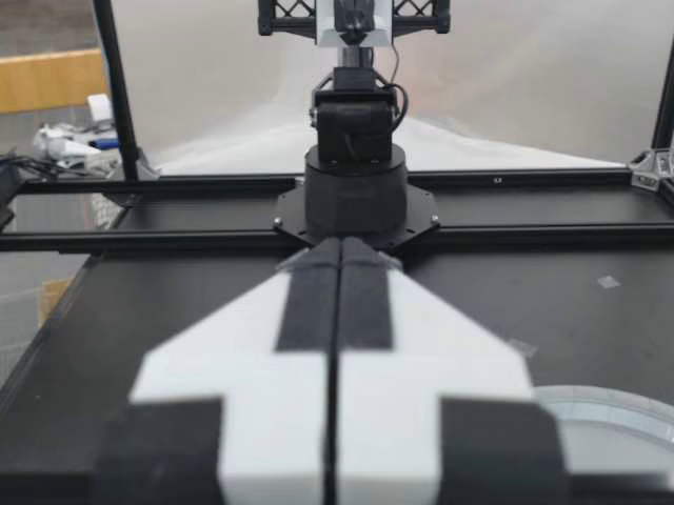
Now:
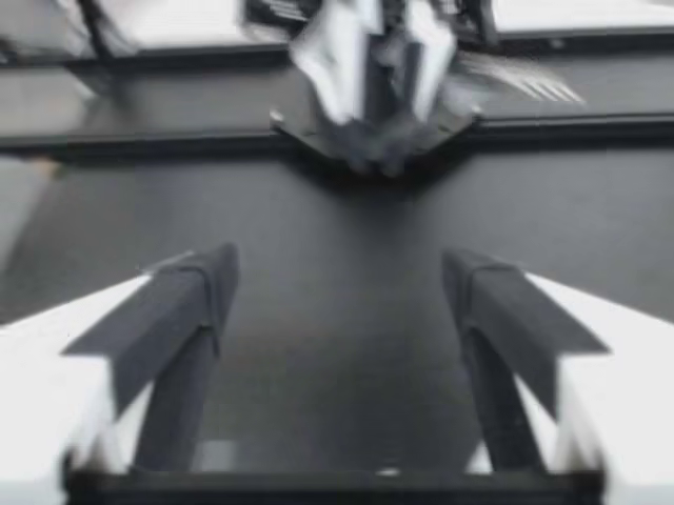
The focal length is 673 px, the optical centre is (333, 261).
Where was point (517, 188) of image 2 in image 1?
[469, 275]
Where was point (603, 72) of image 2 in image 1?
[534, 199]
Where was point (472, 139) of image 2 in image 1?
[434, 242]
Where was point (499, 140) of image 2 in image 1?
[454, 243]
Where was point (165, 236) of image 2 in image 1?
[185, 304]
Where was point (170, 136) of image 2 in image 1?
[188, 234]
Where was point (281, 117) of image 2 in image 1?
[280, 220]
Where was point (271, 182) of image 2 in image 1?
[271, 269]
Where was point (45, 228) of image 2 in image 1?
[83, 299]
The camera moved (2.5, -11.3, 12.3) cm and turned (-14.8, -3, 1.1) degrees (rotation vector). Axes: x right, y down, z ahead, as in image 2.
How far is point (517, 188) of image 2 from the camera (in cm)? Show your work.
In image 1: (469, 275)
Lens distortion: small
Corrected for the turn = (469, 275) rotated by (14.8, 3, -1.1) degrees = (509, 94)
Shift in y = 94 − 188 = -94 px
Pixels from centre = 94 − 261 = -167 px
Depth = (focal length × move down − pixels from centre × move ahead) / shift = (673 × (-11.3) − (-167) × 12.3) / (-94) = (-7604.9 − (-2054.1)) / (-94) = -5550.8 / (-94) = 59.1 cm
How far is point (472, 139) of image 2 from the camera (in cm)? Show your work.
In image 1: (434, 242)
Lens distortion: small
Corrected for the turn = (434, 242) rotated by (14.8, 3, -1.1) degrees = (474, 59)
Shift in y = 59 − 139 = -80 px
Pixels from centre = 59 − 261 = -202 px
Depth = (focal length × move down − pixels from centre × move ahead) / shift = (673 × (-11.3) − (-202) × 12.3) / (-80) = (-7604.9 − (-2484.6)) / (-80) = -5120.3 / (-80) = 64.0 cm
